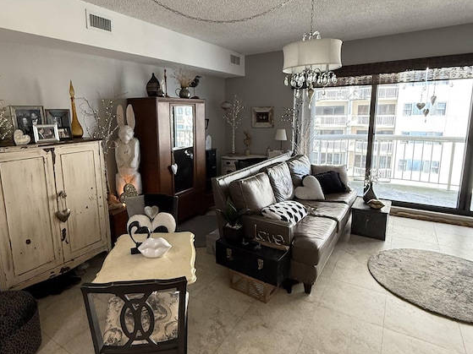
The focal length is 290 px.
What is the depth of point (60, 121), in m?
2.973
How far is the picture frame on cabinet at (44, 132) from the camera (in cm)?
252.5
